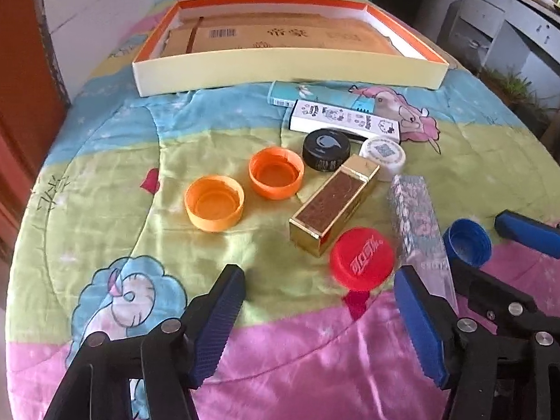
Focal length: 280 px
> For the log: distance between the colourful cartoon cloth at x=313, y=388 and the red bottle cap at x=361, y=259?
61 millimetres
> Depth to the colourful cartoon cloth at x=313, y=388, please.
94 millimetres
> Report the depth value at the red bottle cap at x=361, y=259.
123 millimetres
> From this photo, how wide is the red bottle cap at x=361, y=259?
30 millimetres
